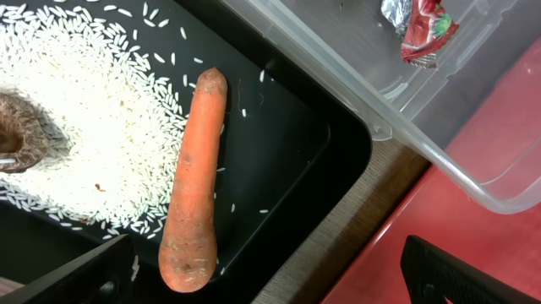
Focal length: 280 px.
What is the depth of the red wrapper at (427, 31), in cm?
15.0
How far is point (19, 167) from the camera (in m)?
0.14
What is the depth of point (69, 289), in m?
0.07
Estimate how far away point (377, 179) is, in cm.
22.3
